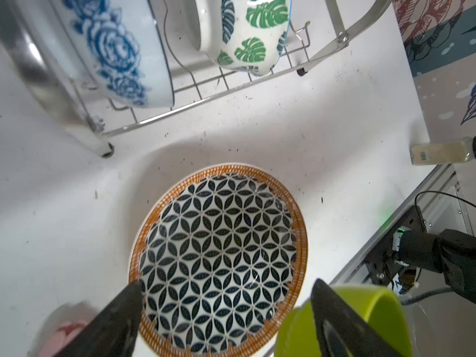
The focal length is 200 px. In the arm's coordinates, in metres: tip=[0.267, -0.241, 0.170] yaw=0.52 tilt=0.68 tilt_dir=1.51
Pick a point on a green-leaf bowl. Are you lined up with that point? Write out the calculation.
Green-leaf bowl: pixel (250, 34)
Spot straight below the gripper: (172, 235)
Gap right in the image ≈ 0.034 m
Gap up in the image ≈ 0.150 m
Image right, in the arm's axes = (cos(yaw), sin(yaw)) = (cos(0.52), sin(0.52)) = (0.868, 0.497)
Image up, in the arm's axes = (-sin(yaw), cos(yaw)) = (-0.497, 0.868)
Move = gap right × image right + gap up × image up = 0.034 × (0.868, 0.497) + 0.150 × (-0.497, 0.868) = (-0.045, 0.147) m
Target = tip + move = (0.267, -0.241) + (-0.045, 0.147) = (0.222, -0.094) m
Length of the move = √((-0.045)² + 0.147²) = 0.154 m
Lined up (within 0.02 m)? 0.154 ≥ 0.02, so no
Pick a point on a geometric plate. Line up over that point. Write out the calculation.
Geometric plate: pixel (216, 247)
Spot straight below the gripper: (172, 235)
Gap right in the image ≈ 0.051 m
Gap up in the image ≈ -0.017 m
Image right, in the arm's axes = (cos(yaw), sin(yaw)) = (cos(0.52), sin(0.52)) = (0.868, 0.497)
Image up, in the arm's axes = (-sin(yaw), cos(yaw)) = (-0.497, 0.868)
Move = gap right × image right + gap up × image up = 0.051 × (0.868, 0.497) + (-0.017) × (-0.497, 0.868) = (0.053, 0.011) m
Target = tip + move = (0.267, -0.241) + (0.053, 0.011) = (0.320, -0.230) m
Length of the move = √(0.053² + 0.011²) = 0.054 m
Already lined up (within 0.02 m)? 0.054 ≥ 0.02, so no
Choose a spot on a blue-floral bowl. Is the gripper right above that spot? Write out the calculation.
Blue-floral bowl: pixel (114, 52)
Spot straight below the gripper: (172, 235)
Gap right in the image ≈ -0.051 m
Gap up in the image ≈ 0.111 m
Image right, in the arm's axes = (cos(yaw), sin(yaw)) = (cos(0.52), sin(0.52)) = (0.868, 0.497)
Image up, in the arm's axes = (-sin(yaw), cos(yaw)) = (-0.497, 0.868)
Move = gap right × image right + gap up × image up = -0.051 × (0.868, 0.497) + 0.111 × (-0.497, 0.868) = (-0.099, 0.071) m
Target = tip + move = (0.267, -0.241) + (-0.099, 0.071) = (0.168, -0.170) m
Length of the move = √((-0.099)² + 0.071²) = 0.122 m
Lined up (within 0.02 m)? 0.122 ≥ 0.02, so no
